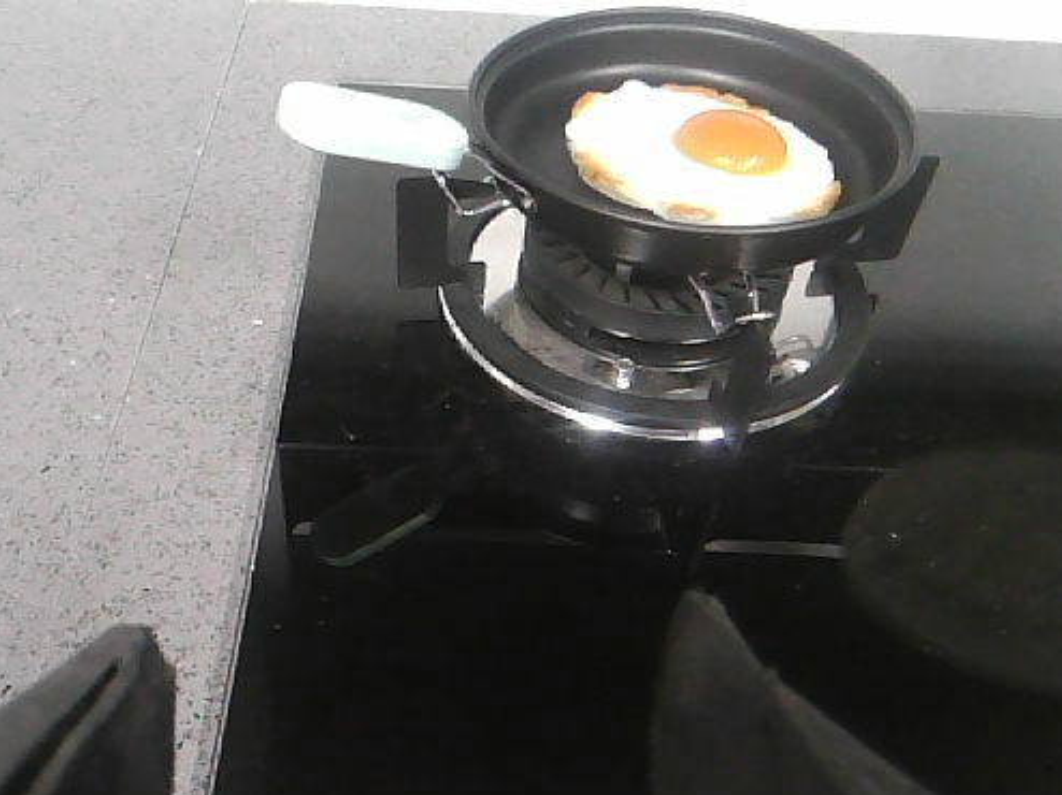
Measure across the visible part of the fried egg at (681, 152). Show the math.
True size ≈ 9.9 cm
Opposite edges: (569, 142), (832, 167)
Size in the image = √((832 − 569)² + (167 − 142)²) = 264 px
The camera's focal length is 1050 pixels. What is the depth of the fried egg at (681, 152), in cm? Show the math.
Depth = focal length × true size / size in the image = 1050 × 9.9 / 264 = 39.4 cm
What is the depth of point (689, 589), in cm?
35.2
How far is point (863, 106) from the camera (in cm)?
40.9
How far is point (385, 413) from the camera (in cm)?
40.4
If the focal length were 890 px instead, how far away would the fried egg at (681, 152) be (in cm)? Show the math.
Depth = focal length × true size / size in the image = 890 × 9.9 / 264 = 33.4 cm
